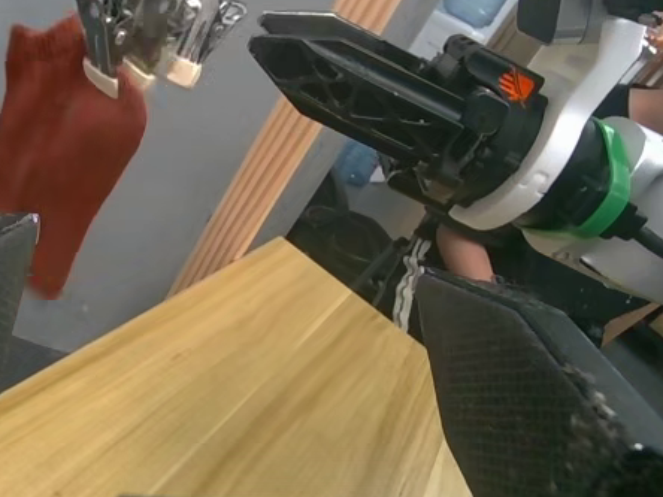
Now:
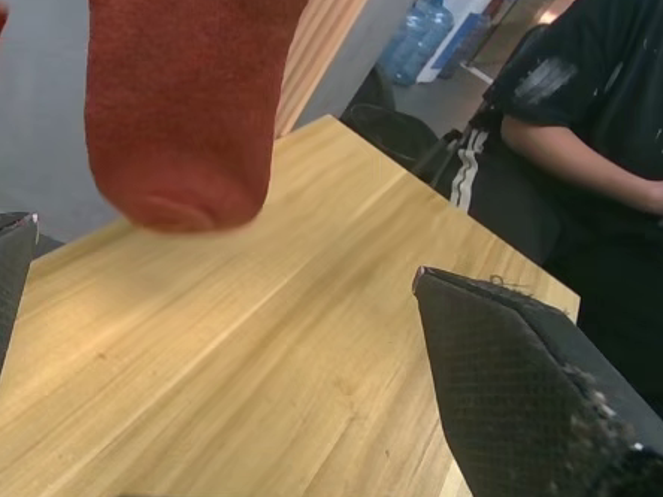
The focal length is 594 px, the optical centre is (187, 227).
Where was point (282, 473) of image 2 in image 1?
out of view
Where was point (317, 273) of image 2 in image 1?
[265, 401]
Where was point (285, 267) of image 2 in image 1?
[235, 395]
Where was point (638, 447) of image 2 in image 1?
on the gripper
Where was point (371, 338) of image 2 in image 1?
[314, 467]
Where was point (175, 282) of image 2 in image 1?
[130, 415]
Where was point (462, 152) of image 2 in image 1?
[406, 259]
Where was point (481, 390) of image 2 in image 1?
on the gripper
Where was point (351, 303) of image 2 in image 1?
[296, 431]
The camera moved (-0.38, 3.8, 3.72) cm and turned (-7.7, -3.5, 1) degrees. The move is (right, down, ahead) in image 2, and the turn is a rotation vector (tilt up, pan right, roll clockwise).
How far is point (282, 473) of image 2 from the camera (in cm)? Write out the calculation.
Match in image 1: out of view, so can't triangulate
Depth by eye: about 31.4 cm
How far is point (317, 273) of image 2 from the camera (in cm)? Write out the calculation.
Match in image 1: (265, 401)
Lens distortion: small
Without the rotation = (265, 401) rotated by (7.7, 3.5, -1) degrees = (302, 317)
Shift in y = 317 - 273 = 44 px
Pixels from centre = 317 - 227 = 90 px
Depth = (focal length * move down - pixels from centre * move ahead) / shift = (594 * 3.8 - 90 * 3.72) / 44 = (2257.2 - 334.8) / 44 = 1922.4 / 44 = 43.7 cm
